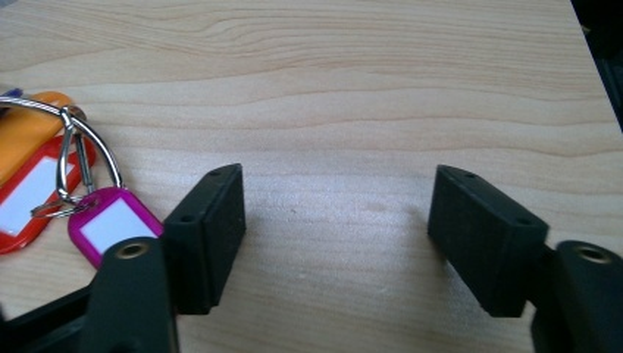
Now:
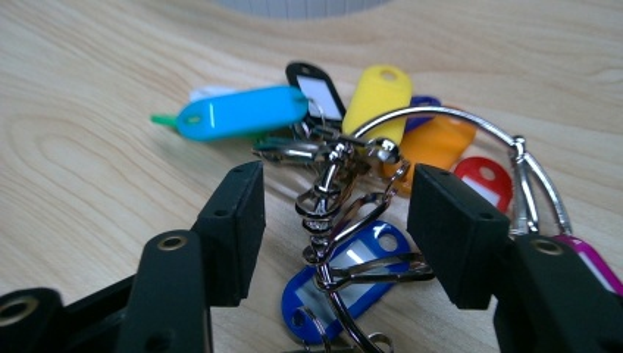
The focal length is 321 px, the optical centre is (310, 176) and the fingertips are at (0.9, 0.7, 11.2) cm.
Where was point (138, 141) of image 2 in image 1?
out of view
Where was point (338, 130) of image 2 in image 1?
out of view
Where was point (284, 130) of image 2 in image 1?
out of view
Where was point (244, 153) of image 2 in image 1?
out of view
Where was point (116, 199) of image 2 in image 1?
out of view
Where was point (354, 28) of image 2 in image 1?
out of view
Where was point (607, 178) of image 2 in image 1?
[190, 121]
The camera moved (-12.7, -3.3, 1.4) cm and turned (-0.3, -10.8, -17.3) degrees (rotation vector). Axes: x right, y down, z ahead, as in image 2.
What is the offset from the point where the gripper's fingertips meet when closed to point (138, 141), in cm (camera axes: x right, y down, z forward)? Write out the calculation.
Match in image 1: out of view, so can't triangulate
Estimated depth ≈ 13.7 cm
Right of the camera = (x - centre x) · depth / focal length = (138 - 310) · 13.7 / 321 = -7.3 cm
Down from the camera = (y - centre y) · depth / focal length = (141 - 176) · 13.7 / 321 = -1.5 cm
From the fingertips = (right, down, depth) - fingertips = (-7.3, -1.5, 13.7) - (0.9, 0.7, 11.2) = (-8.2, -2.2, 2.5) cm
Between the fingers? no
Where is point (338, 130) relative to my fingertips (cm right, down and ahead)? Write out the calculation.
Match in image 1: out of view, so can't triangulate
Estimated depth ≈ 12.6 cm
Right of the camera = (x - centre x) · depth / focal length = (338 - 310) · 12.6 / 321 = 1.1 cm
Down from the camera = (y - centre y) · depth / focal length = (130 - 176) · 12.6 / 321 = -1.8 cm
From the fingertips = (right, down, depth) - fingertips = (1.1, -1.8, 12.6) - (0.9, 0.7, 11.2) = (0.2, -2.5, 1.4) cm
Between the fingers? no
